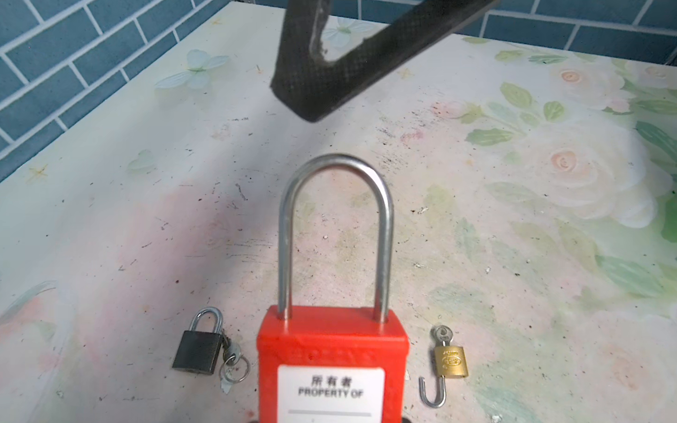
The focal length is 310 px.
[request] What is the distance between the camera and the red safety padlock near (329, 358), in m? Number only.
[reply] 0.074
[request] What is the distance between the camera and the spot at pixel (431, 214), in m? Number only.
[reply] 0.313
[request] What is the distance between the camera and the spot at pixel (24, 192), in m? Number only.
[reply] 0.370
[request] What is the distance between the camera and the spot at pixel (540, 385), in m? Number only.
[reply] 0.216
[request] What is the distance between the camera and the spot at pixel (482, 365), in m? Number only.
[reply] 0.226
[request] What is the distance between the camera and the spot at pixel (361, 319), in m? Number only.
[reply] 0.083
